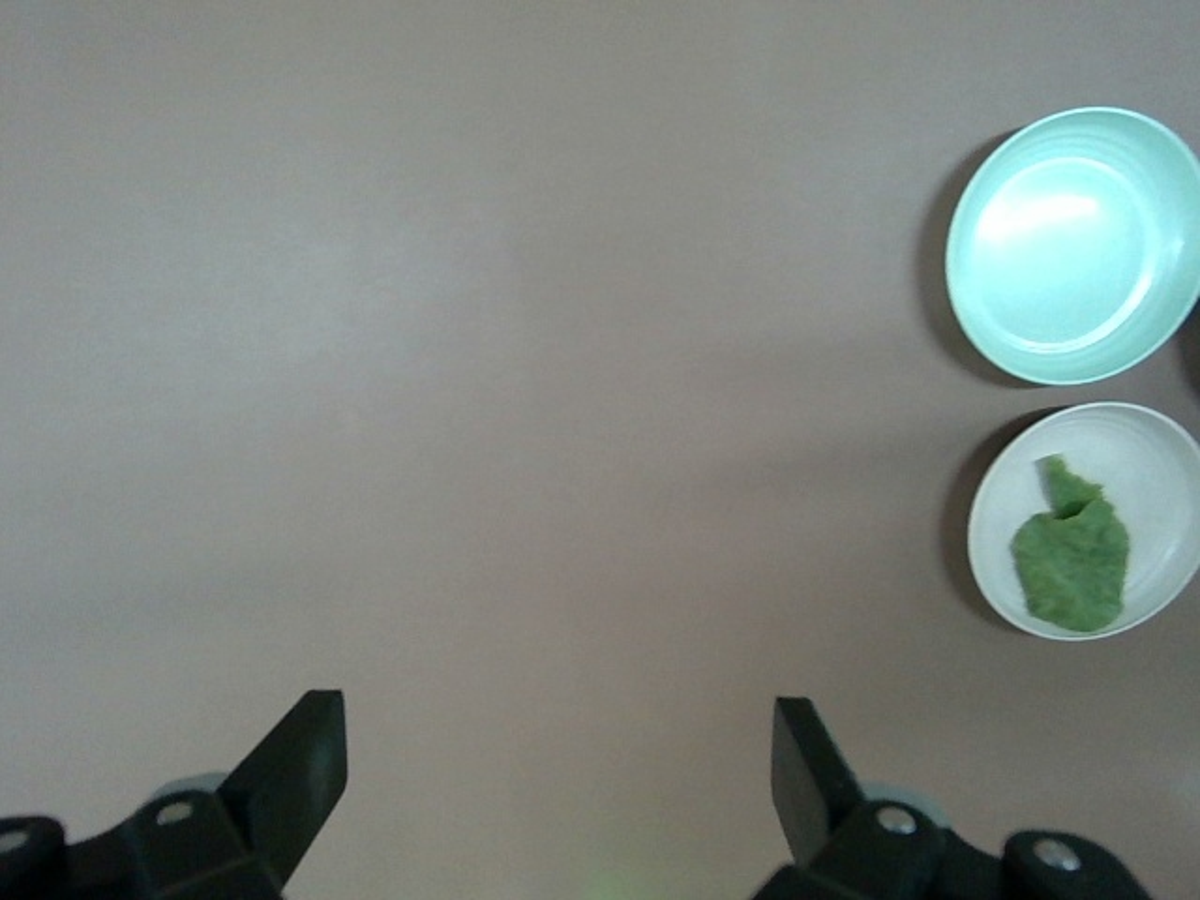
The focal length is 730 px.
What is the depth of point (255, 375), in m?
0.564
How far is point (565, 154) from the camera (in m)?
0.537
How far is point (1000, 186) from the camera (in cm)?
54.2
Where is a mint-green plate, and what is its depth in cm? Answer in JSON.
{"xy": [1073, 248], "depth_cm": 55.3}
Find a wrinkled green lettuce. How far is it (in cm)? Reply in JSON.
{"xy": [1073, 548], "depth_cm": 58.6}
